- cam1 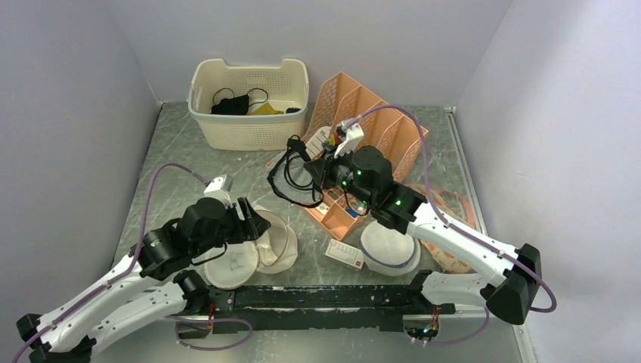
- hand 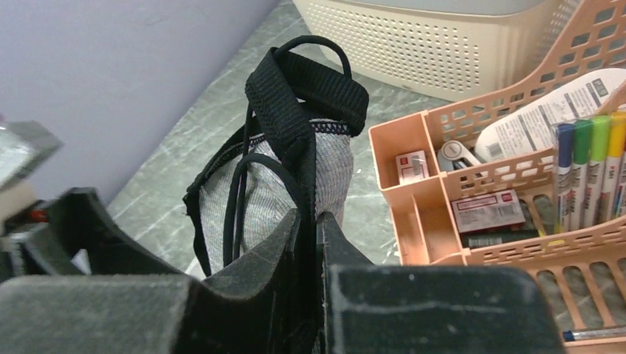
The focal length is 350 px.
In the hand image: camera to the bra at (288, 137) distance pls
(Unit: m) 0.134 metres
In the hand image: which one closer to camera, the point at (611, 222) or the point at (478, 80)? The point at (611, 222)
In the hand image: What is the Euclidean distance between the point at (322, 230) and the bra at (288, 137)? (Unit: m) 0.039 metres
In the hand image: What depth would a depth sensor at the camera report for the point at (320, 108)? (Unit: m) 0.147 metres
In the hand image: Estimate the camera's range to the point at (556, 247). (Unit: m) 0.311 metres
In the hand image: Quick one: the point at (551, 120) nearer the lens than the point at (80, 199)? No
